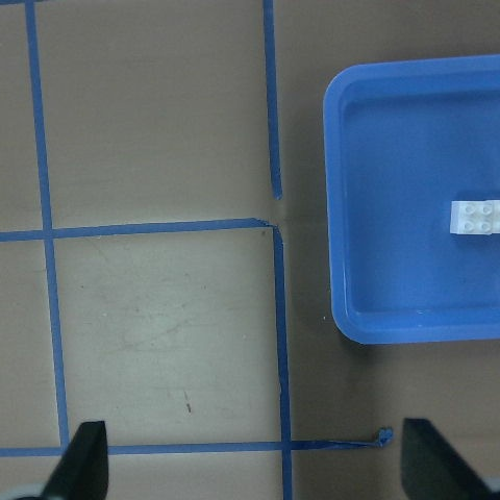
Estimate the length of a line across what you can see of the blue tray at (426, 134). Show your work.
Actual size ≈ 26.5 cm
Edges: (435, 60), (447, 340)
Size in pixels = √((447 − 435)² + (340 − 60)²) = 280 px
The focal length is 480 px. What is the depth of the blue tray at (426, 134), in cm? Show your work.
Depth = focal length × actual size ÷ size in pixels = 480 × 26.5 ÷ 280 = 45.4 cm
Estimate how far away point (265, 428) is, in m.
0.520
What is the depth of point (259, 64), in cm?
48.8
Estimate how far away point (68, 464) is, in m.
0.119
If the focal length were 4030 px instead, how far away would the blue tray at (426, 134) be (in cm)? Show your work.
Depth = focal length × actual size ÷ size in pixels = 4030 × 26.5 ÷ 280 = 381.4 cm
